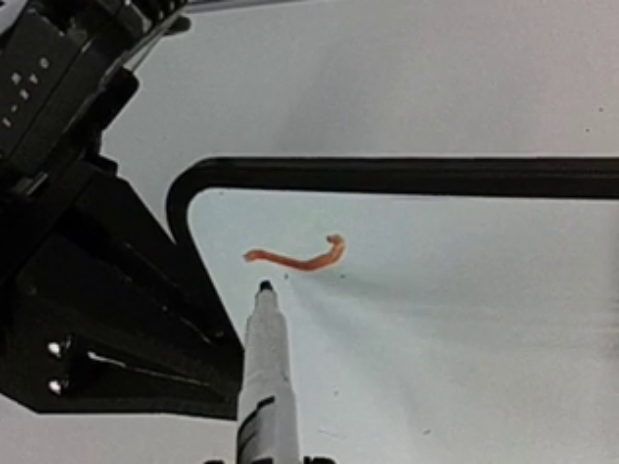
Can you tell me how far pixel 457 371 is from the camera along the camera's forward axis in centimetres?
14.5

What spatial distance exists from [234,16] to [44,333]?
537 millimetres

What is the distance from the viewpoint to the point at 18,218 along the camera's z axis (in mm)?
164

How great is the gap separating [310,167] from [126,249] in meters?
0.073

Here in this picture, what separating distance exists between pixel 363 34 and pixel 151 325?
1.349 ft

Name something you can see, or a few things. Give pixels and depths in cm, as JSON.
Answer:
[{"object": "white marker", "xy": [263, 427], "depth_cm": 10.2}, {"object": "short reddish stroke", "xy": [302, 263], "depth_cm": 14.5}, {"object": "board", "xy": [600, 417], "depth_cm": 13.8}]

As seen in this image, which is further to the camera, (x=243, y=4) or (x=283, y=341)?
(x=243, y=4)

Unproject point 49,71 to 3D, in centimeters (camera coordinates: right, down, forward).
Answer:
(-5.0, -3.1, 12.2)

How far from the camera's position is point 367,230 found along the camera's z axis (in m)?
0.131

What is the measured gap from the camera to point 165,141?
22.18 inches

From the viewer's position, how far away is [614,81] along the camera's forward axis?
15.13 inches

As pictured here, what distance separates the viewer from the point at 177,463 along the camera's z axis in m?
0.367

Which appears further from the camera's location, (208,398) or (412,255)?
(208,398)

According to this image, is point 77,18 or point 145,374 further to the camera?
point 145,374

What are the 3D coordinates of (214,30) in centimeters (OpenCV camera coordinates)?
(-9.4, -20.0, 64.6)

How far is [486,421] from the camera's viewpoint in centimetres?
15.3

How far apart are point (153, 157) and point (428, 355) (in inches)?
17.69

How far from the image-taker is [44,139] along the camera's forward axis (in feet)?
0.434
